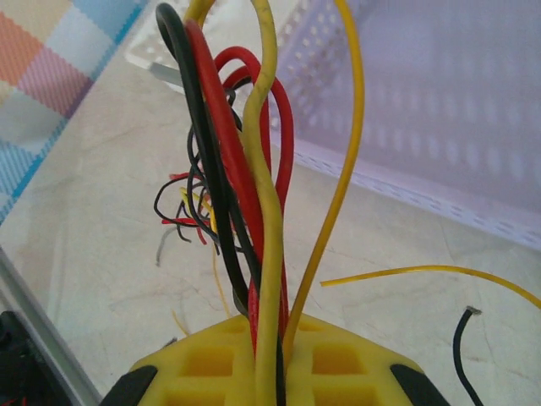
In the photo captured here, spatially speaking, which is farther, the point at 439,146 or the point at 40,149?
the point at 40,149

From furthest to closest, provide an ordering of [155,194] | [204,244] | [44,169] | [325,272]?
[44,169]
[155,194]
[204,244]
[325,272]

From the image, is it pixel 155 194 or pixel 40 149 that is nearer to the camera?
pixel 155 194

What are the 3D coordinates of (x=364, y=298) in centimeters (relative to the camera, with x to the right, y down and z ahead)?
(8.0, 7.6, 26.9)

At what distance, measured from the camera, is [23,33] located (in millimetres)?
532

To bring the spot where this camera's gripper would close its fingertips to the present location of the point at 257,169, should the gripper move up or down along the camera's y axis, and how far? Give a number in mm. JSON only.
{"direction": "up", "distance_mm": 41}

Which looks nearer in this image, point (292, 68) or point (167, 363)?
point (167, 363)

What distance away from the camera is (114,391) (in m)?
0.058

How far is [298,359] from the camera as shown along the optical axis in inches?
2.64

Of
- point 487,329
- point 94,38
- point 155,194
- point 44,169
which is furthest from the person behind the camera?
point 94,38

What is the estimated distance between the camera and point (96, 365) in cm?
36.7

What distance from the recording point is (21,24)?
1.729ft

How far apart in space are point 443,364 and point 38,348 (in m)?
0.458

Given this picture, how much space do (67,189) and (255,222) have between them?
55.1 centimetres

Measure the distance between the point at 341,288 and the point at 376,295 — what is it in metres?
0.029

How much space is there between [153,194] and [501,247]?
366 millimetres

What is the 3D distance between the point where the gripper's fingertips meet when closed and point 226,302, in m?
0.242

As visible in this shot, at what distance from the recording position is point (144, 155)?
456mm

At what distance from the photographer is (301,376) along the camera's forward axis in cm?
6.1

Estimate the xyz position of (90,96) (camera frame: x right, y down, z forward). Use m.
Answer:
(-0.307, -0.188, 0.576)

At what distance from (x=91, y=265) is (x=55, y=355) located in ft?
0.372

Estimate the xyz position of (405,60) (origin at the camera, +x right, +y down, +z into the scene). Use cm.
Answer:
(13.6, -14.1, 32.4)

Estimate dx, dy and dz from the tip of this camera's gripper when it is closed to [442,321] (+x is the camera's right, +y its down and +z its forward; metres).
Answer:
(0.127, 0.051, 0.148)

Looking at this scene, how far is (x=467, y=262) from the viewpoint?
24.6 cm

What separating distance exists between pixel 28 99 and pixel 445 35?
637 mm

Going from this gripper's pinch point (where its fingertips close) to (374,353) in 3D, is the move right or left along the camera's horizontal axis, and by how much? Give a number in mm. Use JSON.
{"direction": "right", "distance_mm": 21}

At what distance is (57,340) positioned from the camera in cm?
40.8
